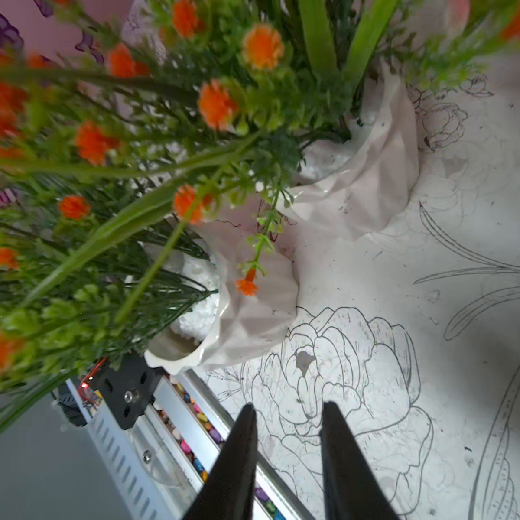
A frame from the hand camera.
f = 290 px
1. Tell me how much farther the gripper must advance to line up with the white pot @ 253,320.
73 mm
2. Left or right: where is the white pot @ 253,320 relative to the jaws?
left
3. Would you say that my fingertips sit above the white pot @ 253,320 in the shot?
no
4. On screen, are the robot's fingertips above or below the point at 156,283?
below
